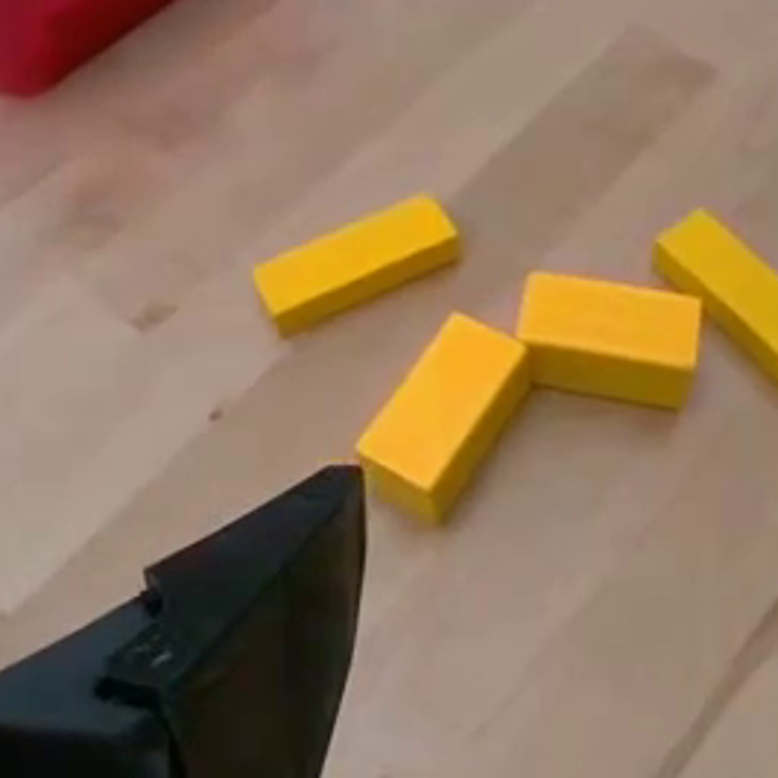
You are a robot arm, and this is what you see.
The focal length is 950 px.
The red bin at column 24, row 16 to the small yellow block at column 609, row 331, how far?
About 11 in, straight-line.
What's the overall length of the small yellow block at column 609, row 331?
2 in end to end.
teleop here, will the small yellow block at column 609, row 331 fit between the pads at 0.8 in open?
no
